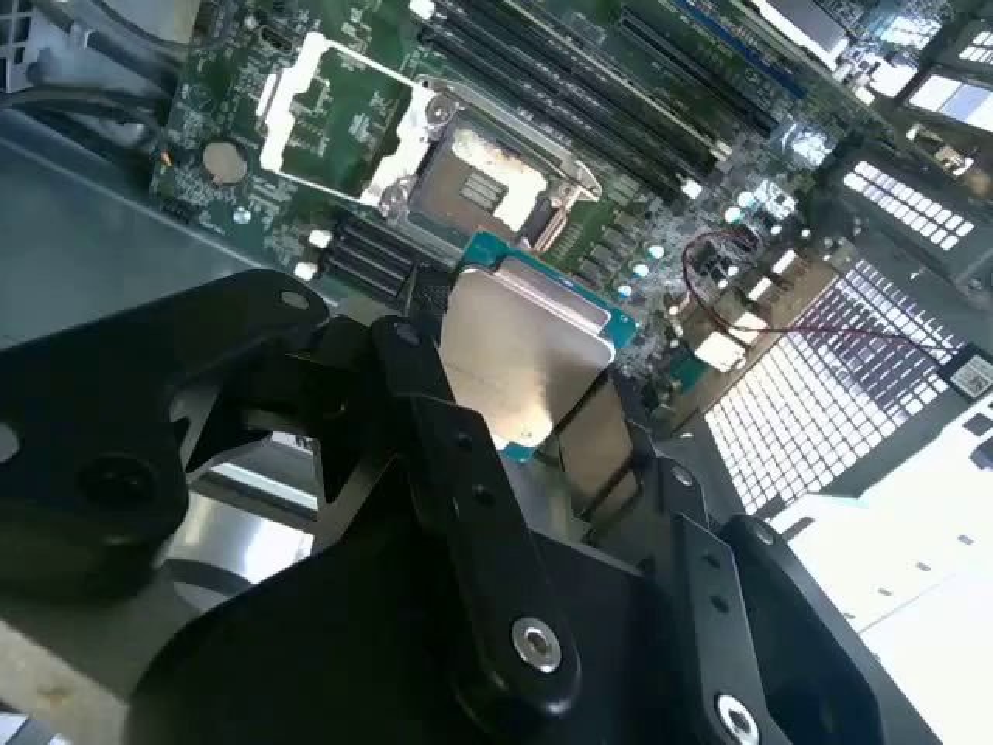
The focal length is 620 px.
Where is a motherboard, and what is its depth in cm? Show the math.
Position in the image: (349, 138)
Edge pixels: (152, 193), (807, 193)
Span in pixels = 807 - 152 = 655 px
Physical span ≈ 32.8 cm
Depth = focal length * physical span / span in pixels = 620 * 32.8 / 655 = 31.0 cm
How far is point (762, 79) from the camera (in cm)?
27.6
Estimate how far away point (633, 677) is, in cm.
7.0
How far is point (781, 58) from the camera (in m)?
0.257
